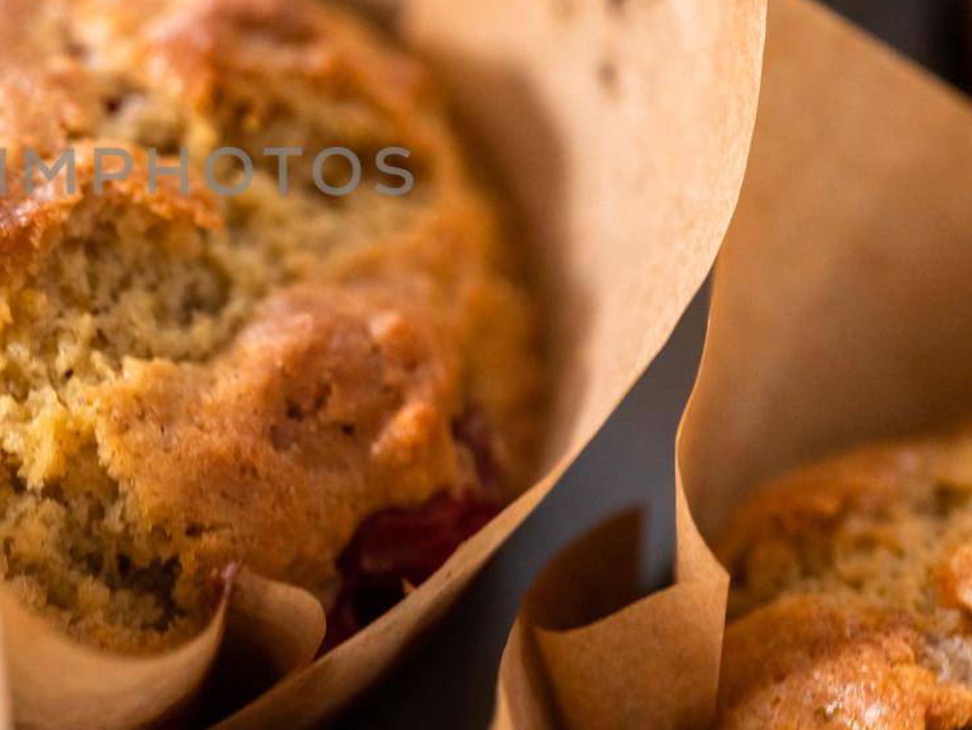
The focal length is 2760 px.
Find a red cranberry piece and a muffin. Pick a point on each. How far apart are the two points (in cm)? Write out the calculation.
Red cranberry piece: pixel (411, 542), depth ≈ 17.2 cm
Muffin: pixel (40, 232), depth ≈ 17.0 cm
Difference across the image ≈ 3.0 cm
Depth difference = 17.2 - 17.0 = 0.2 cm
Straight-line distance = sqrt(difference across the image^2 + depth difference^2) = sqrt(3.0^2 + 0.2^2) = 3.0 cm
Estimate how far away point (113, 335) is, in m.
0.17
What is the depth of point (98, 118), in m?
0.18
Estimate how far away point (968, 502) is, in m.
0.17
